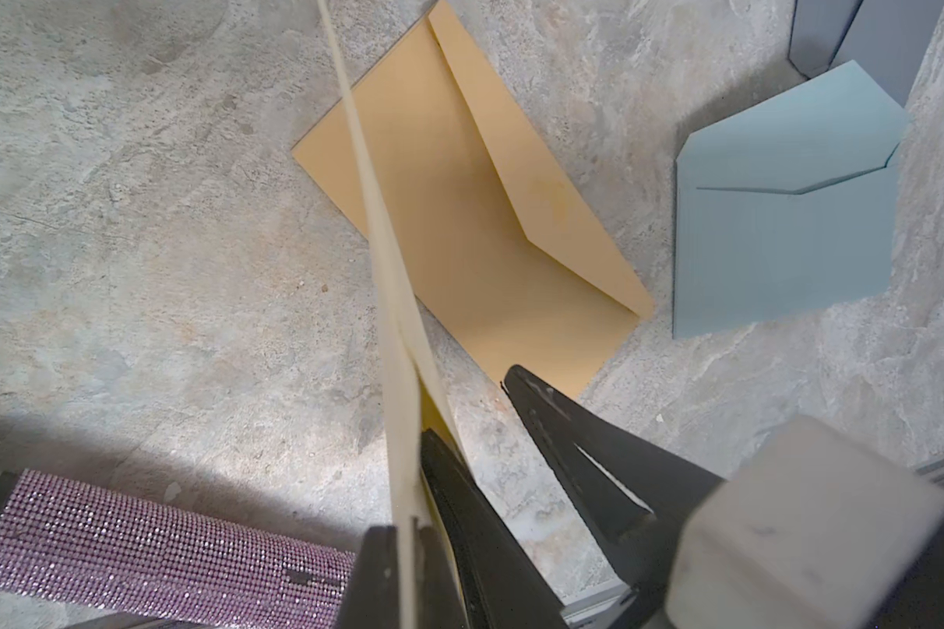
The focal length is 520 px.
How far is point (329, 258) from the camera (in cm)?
26.1
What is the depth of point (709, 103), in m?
0.333
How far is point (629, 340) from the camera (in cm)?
33.3
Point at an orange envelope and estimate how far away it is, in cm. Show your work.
Location: (518, 271)
Endpoints: (374, 65), (591, 378)
Span in the image = sqrt((591 - 374)**2 + (378 - 65)**2) = 381 px
True span ~ 21.6 cm
Distance = focal length * true span / span in the image = 520 * 21.6 / 381 = 29.5 cm
